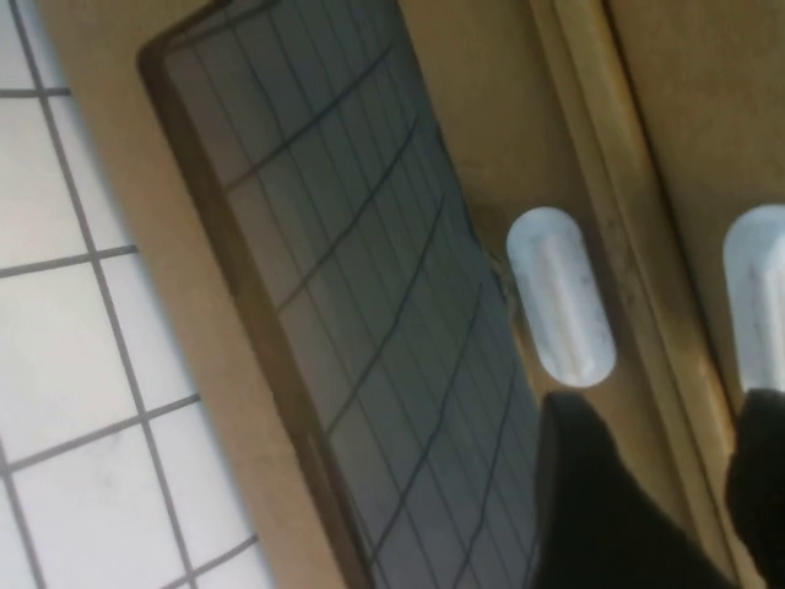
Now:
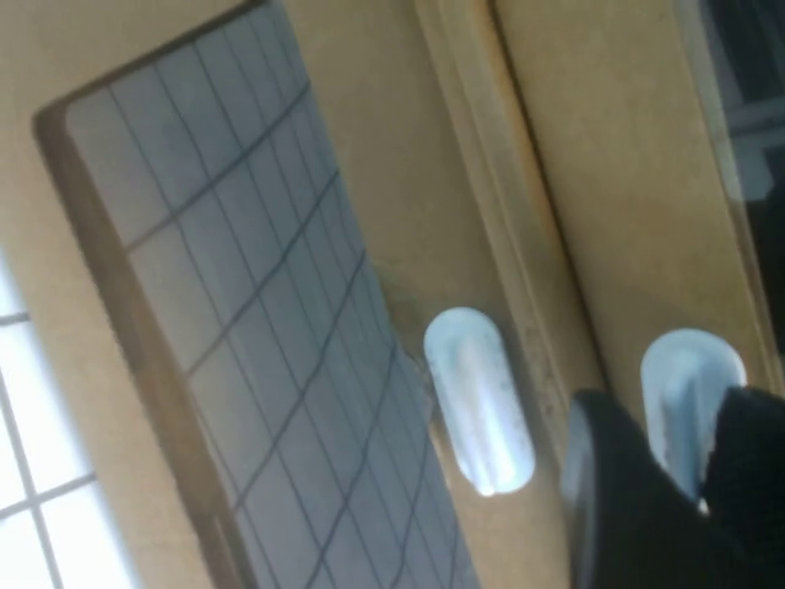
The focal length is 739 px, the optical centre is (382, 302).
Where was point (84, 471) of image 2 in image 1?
[189, 392]
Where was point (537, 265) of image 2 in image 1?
[618, 155]
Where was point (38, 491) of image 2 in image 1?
[147, 408]
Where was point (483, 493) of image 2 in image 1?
[567, 384]
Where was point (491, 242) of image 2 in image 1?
[572, 136]
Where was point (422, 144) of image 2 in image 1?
[504, 44]
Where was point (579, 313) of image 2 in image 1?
[660, 201]
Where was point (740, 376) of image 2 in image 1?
out of view
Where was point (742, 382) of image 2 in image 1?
out of view
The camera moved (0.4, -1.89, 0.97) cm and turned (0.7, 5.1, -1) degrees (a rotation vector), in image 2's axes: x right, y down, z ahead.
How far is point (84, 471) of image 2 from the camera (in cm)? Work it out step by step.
Match in image 1: (189, 392)
Lens distortion: small
Without the rotation = (189, 392) rotated by (-0.7, -5.1, 1) degrees = (115, 400)
Disparity in y = 400 - 471 = -71 px
Pixels from centre = 400 - 302 = 98 px
Depth = (focal length · move down - pixels from centre · move ahead) / disparity = (739 · (-1.89) - 98 · 0.97) / (-71) = (-1396.71 - 95.06) / (-71) = -1491.77 / (-71) = 21.0 cm
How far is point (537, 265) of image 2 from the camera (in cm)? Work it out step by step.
Match in image 1: (618, 155)
Lens distortion: small
Without the rotation = (618, 155) rotated by (-0.7, -5.1, 1) degrees = (549, 171)
Disparity in y = 171 - 265 = -94 px
Pixels from centre = 171 - 302 = -131 px
Depth = (focal length · move down - pixels from centre · move ahead) / disparity = (739 · (-1.89) - (-131) · 0.97) / (-94) = (-1396.71 - (-127.07)) / (-94) = -1269.64 / (-94) = 13.5 cm
